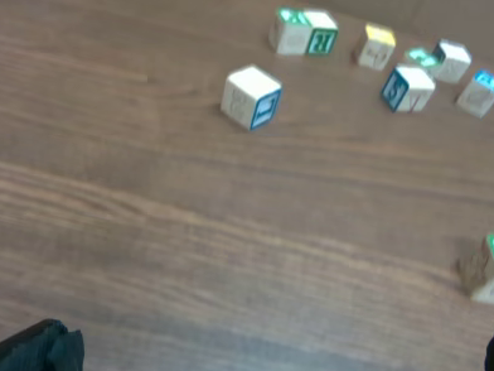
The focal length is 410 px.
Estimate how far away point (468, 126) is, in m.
0.397
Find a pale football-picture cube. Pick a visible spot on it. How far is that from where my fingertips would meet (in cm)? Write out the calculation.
Where the fingertips would meet: pixel (265, 345), depth ~ 9.5 cm
Pale football-picture cube: pixel (252, 90), depth ~ 29.0 cm
Ahead = object depth - fingertip depth = 29.0 - 9.5 = 19.5 cm
Right of the fingertips ~ -1.1 cm
Down from the fingertips ~ -11.2 cm
Straight-line distance = sqrt(ahead**2 + right**2 + down**2) = sqrt(19.5**2 + (-1.1)**2 + (-11.2)**2) = 22.5 cm
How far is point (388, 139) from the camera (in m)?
0.347
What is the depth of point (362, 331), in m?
0.218
